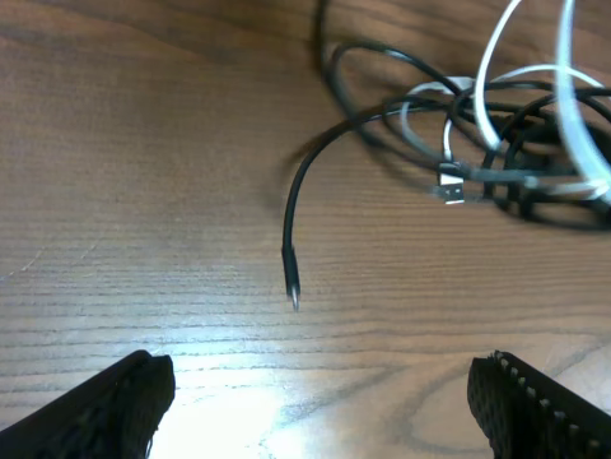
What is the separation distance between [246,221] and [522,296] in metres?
0.204

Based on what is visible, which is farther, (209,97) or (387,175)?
(387,175)

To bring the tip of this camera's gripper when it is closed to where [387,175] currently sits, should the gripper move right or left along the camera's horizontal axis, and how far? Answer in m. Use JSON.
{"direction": "right", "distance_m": 0.047}

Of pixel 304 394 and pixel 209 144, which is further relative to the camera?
pixel 304 394

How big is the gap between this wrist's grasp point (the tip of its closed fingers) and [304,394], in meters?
0.167

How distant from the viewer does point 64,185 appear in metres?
0.205

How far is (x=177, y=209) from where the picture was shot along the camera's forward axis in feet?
0.723

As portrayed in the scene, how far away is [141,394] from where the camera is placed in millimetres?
90

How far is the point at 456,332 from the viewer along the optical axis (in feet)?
0.904

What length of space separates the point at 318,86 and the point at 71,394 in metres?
0.203

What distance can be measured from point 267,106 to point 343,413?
0.190 meters

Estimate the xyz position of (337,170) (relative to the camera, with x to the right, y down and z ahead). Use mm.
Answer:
(19, -35, 243)

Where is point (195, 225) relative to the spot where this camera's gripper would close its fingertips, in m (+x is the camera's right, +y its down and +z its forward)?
(-0.062, -0.036, 0.128)

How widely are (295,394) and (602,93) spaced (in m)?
0.305

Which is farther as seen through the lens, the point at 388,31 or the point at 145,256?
the point at 388,31

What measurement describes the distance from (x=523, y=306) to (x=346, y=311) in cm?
13.8

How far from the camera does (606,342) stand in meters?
0.317

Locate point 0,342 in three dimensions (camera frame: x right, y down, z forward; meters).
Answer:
(-0.146, 0.054, 0.203)

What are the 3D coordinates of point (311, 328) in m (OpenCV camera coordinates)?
(0.004, 0.059, 0.247)

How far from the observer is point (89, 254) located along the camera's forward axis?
21.1 centimetres

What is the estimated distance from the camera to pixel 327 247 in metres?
0.245

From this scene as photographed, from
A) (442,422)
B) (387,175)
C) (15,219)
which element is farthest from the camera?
(442,422)

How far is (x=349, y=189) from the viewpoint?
0.808 ft

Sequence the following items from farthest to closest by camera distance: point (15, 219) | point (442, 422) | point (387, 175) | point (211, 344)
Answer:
point (442, 422), point (387, 175), point (211, 344), point (15, 219)

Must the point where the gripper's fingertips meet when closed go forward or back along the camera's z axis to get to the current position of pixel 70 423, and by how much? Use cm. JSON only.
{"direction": "back", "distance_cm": 2.9}

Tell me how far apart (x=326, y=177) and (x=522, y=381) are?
0.176 meters

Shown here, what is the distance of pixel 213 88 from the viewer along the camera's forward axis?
0.221 metres
